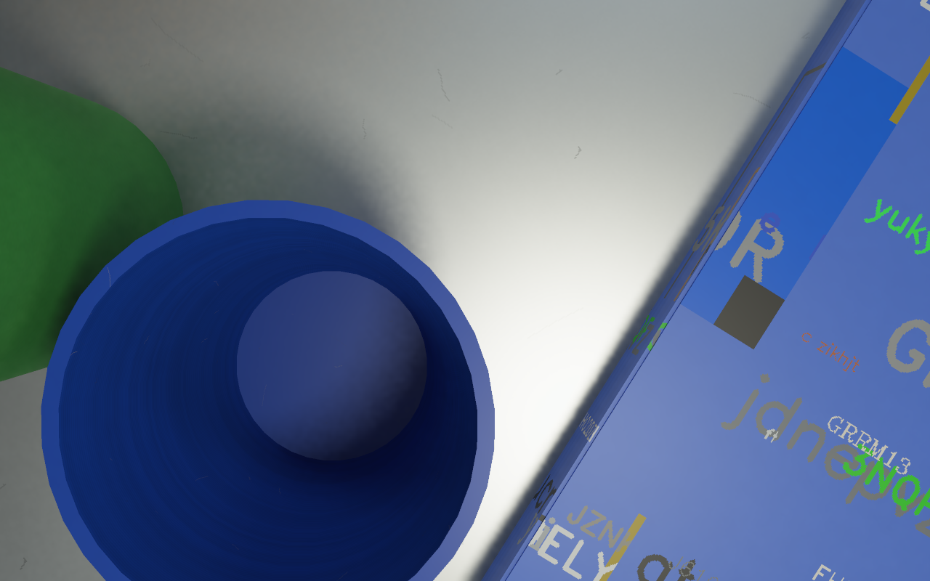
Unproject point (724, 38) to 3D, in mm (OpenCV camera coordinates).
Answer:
(66, -64, 253)

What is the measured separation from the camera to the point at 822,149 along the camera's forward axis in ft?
0.766

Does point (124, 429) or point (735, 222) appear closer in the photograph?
point (124, 429)

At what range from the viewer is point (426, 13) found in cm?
25.2

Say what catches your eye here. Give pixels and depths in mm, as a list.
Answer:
- cup (267, 404): 253 mm

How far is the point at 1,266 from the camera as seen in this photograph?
0.155 m

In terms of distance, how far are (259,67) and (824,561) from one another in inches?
7.30

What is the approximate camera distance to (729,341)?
0.236 meters

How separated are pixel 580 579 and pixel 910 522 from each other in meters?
0.080

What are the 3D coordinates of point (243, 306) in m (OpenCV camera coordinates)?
(-0.054, 0.004, 0.242)

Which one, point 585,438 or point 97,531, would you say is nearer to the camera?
point 97,531

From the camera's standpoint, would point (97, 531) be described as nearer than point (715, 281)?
Yes

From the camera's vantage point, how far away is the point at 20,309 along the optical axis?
168 mm

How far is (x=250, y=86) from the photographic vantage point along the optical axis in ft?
0.830

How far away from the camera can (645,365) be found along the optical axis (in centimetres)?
23.6

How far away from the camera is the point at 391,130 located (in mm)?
254

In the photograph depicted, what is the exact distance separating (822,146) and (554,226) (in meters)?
0.067

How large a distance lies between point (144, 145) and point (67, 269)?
0.068 meters
